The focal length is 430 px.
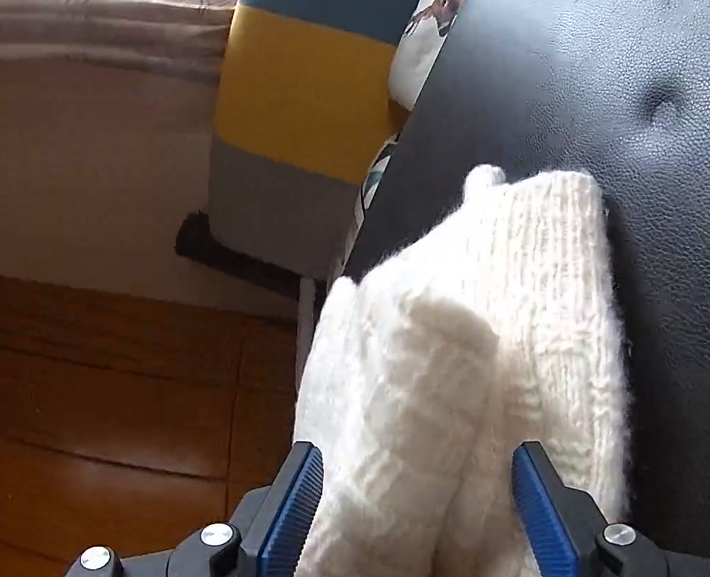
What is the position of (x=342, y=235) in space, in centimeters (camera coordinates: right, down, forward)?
(-3.9, -15.6, 127.1)

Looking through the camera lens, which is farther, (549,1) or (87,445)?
(87,445)

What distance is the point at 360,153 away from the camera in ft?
3.59

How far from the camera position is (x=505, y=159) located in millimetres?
235

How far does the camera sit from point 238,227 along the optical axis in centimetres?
135.0

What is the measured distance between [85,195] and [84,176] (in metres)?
0.08

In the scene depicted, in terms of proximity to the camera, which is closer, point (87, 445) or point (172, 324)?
point (87, 445)

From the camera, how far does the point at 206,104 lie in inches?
49.35

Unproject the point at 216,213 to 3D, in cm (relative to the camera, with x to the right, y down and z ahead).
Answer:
(-44.8, -24.4, 133.5)

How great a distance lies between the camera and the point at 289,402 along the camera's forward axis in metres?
1.64

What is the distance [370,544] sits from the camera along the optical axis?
0.11 meters

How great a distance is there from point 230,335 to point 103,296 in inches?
24.33

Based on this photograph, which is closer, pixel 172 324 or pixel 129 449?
pixel 129 449

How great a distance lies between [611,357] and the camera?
4.44 inches

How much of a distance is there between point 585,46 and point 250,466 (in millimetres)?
1509

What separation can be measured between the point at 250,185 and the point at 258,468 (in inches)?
36.83

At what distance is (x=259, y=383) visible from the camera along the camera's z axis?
166.0 cm

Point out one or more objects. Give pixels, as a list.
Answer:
- folded white knit sweater (466, 404)
